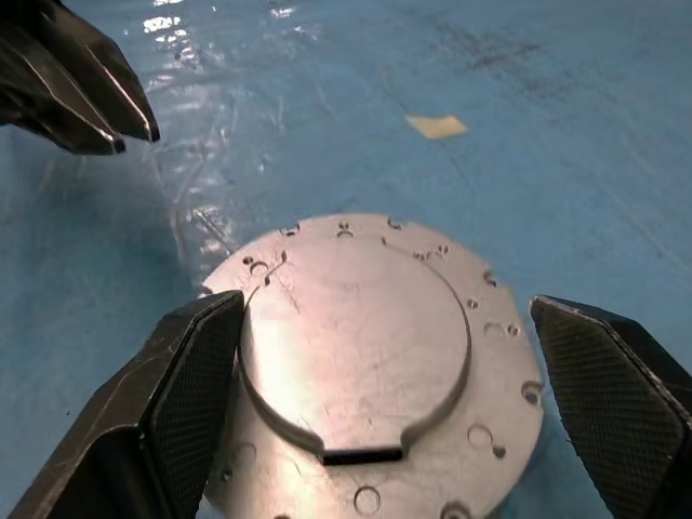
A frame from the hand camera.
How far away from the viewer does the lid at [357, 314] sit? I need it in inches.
3.8 inches.
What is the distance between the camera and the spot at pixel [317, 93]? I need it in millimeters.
271 millimeters.
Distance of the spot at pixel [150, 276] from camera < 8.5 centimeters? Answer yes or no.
No.
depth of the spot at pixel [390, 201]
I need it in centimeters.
20.2 centimeters.
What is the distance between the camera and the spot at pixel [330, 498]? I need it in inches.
3.0 inches.
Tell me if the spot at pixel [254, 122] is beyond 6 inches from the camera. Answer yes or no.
Yes.
